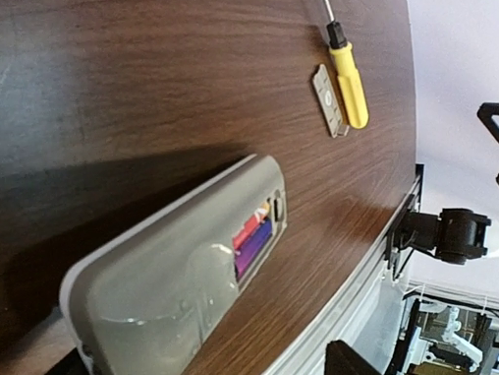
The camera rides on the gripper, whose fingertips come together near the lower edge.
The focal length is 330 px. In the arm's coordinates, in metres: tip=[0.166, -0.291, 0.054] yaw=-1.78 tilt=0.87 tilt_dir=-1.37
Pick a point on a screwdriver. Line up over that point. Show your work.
Screwdriver: pixel (341, 49)
Spot straight below the gripper: (125, 308)
Gap right in the image ≈ 0.178 m
Gap up in the image ≈ 0.143 m
Image right, in the arm's axes = (cos(yaw), sin(yaw)) = (cos(-1.78), sin(-1.78)) = (-0.208, -0.978)
Image up, in the arm's axes = (-sin(yaw), cos(yaw)) = (0.978, -0.208)
Move = gap right × image right + gap up × image up = 0.178 × (-0.208, -0.978) + 0.143 × (0.978, -0.208) = (0.103, -0.204) m
New position = tip + move = (0.166, -0.291) + (0.103, -0.204) = (0.269, -0.495) m
Distance to move = √(0.103² + (-0.204)²) = 0.229 m
Lined up to begin with (within 0.02 m)? 0.229 ≥ 0.02, so no
